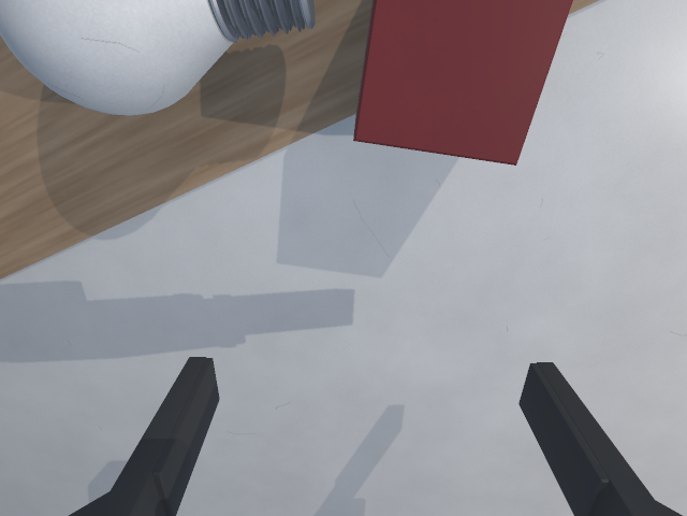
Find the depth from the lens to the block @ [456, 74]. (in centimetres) about 11 cm
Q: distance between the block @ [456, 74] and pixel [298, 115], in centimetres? about 7 cm
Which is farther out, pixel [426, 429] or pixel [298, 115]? pixel [426, 429]
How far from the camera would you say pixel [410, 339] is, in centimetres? about 21 cm
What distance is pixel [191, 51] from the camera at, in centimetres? about 11 cm
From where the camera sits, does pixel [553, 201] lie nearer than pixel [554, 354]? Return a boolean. true
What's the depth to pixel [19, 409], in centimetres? about 25 cm
